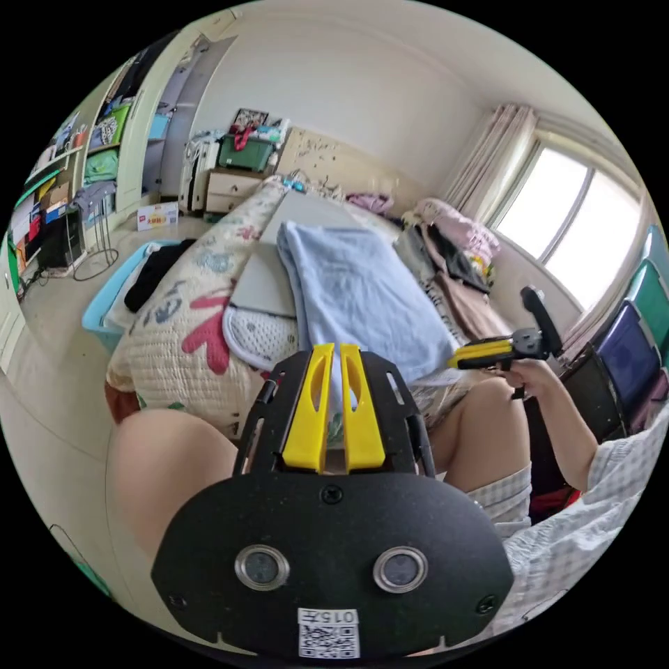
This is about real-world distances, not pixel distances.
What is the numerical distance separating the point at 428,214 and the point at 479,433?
2.01m

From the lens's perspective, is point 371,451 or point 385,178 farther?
point 385,178

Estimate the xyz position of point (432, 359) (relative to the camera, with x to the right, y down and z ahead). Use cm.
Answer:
(19.3, 4.0, 37.2)

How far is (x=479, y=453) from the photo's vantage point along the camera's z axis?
0.32 meters

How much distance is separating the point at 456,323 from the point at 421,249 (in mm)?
494

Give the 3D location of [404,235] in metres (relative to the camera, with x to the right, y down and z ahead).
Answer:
(0.374, -0.583, 0.972)

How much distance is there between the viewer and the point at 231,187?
134.9cm

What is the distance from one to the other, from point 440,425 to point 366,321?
1.301ft

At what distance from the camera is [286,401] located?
0.08 metres

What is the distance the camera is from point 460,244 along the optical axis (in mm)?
1296

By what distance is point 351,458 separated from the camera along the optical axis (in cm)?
6.0

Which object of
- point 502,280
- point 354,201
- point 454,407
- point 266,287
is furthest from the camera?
point 354,201

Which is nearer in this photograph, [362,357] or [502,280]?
[362,357]

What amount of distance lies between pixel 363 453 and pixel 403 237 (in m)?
1.16

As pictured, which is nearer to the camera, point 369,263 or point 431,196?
point 369,263

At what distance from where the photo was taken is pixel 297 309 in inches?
12.18

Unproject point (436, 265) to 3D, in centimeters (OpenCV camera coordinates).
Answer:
(44.5, -33.3, 78.1)

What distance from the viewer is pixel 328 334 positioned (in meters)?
0.29

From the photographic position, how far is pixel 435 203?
152.9 centimetres

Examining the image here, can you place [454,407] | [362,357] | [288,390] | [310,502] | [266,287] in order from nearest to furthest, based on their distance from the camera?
1. [310,502]
2. [288,390]
3. [362,357]
4. [266,287]
5. [454,407]

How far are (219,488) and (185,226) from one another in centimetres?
226.6

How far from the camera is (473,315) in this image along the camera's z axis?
0.62 meters

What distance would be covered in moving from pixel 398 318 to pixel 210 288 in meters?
0.34
